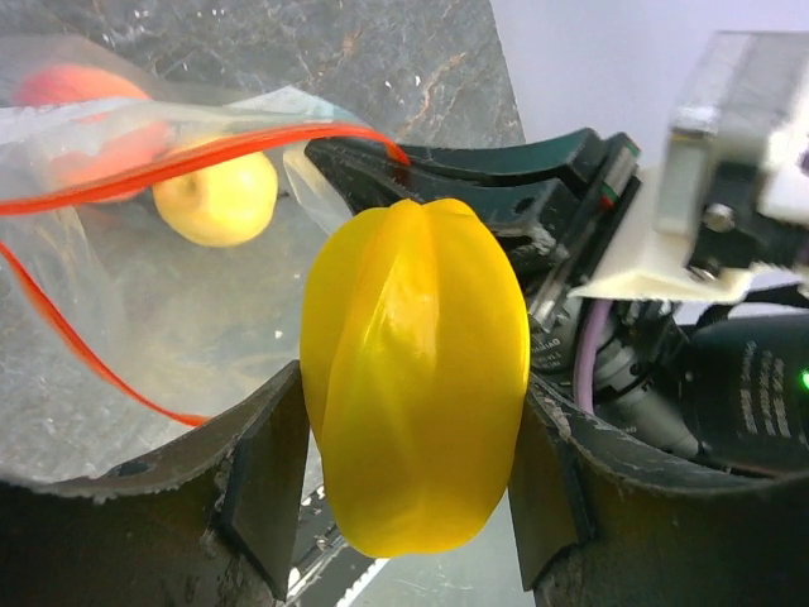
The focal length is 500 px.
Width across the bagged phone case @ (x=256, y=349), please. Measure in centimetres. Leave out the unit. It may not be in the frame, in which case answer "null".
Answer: null
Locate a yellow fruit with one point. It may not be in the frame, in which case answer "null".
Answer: (x=415, y=380)
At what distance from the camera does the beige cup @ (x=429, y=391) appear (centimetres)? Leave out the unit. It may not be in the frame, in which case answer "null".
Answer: null
